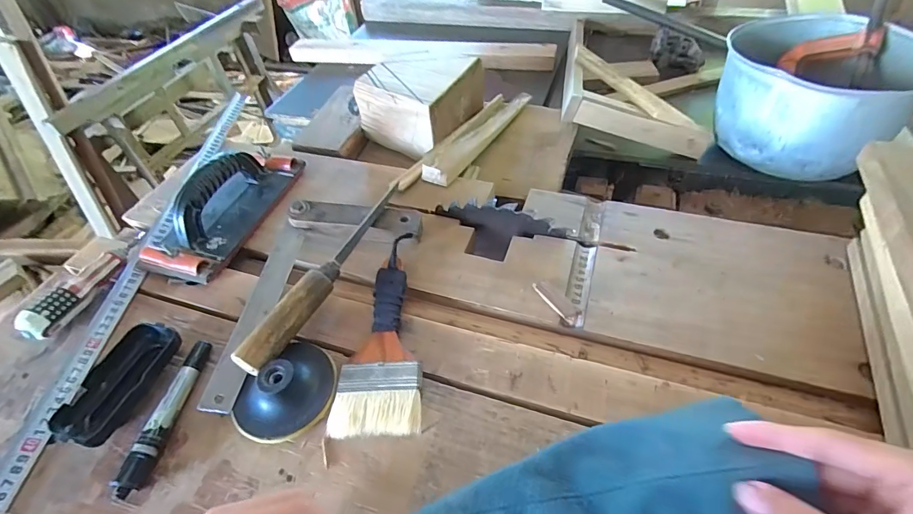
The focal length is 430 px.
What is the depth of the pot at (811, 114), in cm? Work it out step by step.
Edge pixels: (714, 99), (912, 99)
Physical size across the view ≈ 27.9 cm
Size in pixels = 912 - 714 = 198 px
Distance = focal length × physical size / size in pixels = 430 × 27.9 / 198 = 60.6 cm
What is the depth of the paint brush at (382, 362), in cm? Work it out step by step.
Edge pixels: (400, 234), (395, 436)
Physical size across the view ≈ 18.8 cm
Size in pixels = √((400 - 395)² + (436 - 234)²) = 202 px
Distance = focal length × physical size / size in pixels = 430 × 18.8 / 202 = 40.0 cm
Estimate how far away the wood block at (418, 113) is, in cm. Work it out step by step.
Edge pixels: (353, 96), (484, 96)
Physical size across the view ≈ 19.7 cm
Size in pixels = 484 - 353 = 131 px
Distance = focal length × physical size / size in pixels = 430 × 19.7 / 131 = 64.7 cm
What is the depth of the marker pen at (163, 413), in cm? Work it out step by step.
Edge pixels: (206, 342), (119, 500)
Physical size across the view ≈ 15.4 cm
Size in pixels = √((206 - 119)² + (500 - 342)²) = 180 px
Distance = focal length × physical size / size in pixels = 430 × 15.4 / 180 = 36.8 cm
